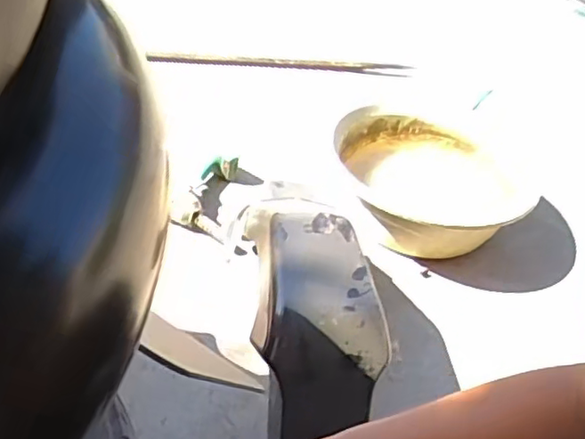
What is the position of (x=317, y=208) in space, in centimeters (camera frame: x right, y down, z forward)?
(3.7, -1.6, 92.1)

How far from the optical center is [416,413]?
0.47 meters

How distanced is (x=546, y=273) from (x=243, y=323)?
535 millimetres

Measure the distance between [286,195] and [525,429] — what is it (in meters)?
0.55

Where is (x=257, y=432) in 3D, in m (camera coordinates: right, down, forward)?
(-0.044, 0.270, 0.785)

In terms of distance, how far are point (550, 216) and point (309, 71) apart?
71.6cm

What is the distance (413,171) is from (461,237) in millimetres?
210

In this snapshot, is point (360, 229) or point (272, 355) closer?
point (272, 355)

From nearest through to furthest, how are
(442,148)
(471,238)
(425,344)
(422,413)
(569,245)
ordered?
(422,413)
(425,344)
(471,238)
(569,245)
(442,148)

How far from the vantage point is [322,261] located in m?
0.76

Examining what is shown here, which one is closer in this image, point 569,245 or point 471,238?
point 471,238

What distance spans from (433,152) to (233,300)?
503 millimetres

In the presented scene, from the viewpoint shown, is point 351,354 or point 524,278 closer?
point 351,354

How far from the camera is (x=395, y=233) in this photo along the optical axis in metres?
1.03

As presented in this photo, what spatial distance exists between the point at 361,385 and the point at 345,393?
0.02 metres

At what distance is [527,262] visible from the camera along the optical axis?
3.567ft

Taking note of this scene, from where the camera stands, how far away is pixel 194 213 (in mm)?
1035

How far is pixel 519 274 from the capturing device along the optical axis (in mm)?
1073

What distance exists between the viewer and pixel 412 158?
3.939 feet

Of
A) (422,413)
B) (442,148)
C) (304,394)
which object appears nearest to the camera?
(422,413)

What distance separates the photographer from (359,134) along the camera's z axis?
119.8 centimetres

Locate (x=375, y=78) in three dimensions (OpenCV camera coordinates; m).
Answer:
(0.214, -0.364, 1.609)

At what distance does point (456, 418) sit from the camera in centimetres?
46.4
